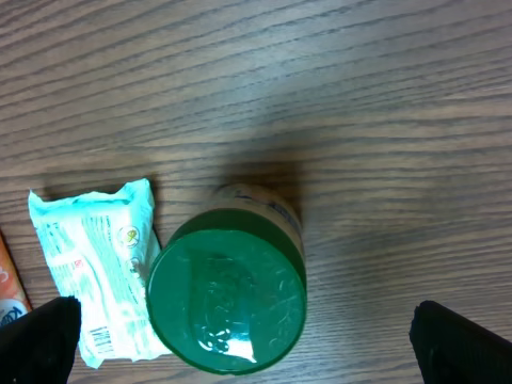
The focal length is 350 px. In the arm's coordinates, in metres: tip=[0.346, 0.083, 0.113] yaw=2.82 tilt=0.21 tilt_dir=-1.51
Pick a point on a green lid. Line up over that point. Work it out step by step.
Green lid: at (226, 291)
Where the gripper would land: (256, 262)
Offset right in the image ≈ -0.011 m
Offset up in the image ≈ -0.012 m
Image right, in the arm's axes = (cos(yaw), sin(yaw)) = (cos(2.82), sin(2.82)) = (-0.949, 0.316)
Image up, in the arm's axes = (-sin(yaw), cos(yaw)) = (-0.316, -0.949)
Move = offset right · image right + offset up · image up = -0.011 · (-0.949, 0.316) + (-0.012) · (-0.316, -0.949) = (0.014, 0.008) m
Target = tip + move = (0.346, 0.083) + (0.014, 0.008) = (0.360, 0.091) m
Length of the move = √(0.014² + 0.008²) = 0.016 m
Already lined up (within 0.02 m)? 0.016 < 0.02, so yes
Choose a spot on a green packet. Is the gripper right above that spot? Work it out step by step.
Green packet: at (94, 225)
Where the gripper would land: (256, 262)
Offset right in the image ≈ -0.096 m
Offset up in the image ≈ -0.009 m, ignoring height (the point only appears above the landing spot because of the viewpoint)
Image right, in the arm's axes = (cos(yaw), sin(yaw)) = (cos(2.82), sin(2.82)) = (-0.949, 0.316)
Image up, in the arm's axes = (-sin(yaw), cos(yaw)) = (-0.316, -0.949)
Move = offset right · image right + offset up · image up = -0.096 · (-0.949, 0.316) + (-0.009) · (-0.316, -0.949) = (0.094, -0.022) m
Target = tip + move = (0.346, 0.083) + (0.094, -0.022) = (0.440, 0.061) m
Length of the move = √(0.094² + (-0.022)²) = 0.097 m
Lined up (within 0.02 m)? 0.097 ≥ 0.02, so no
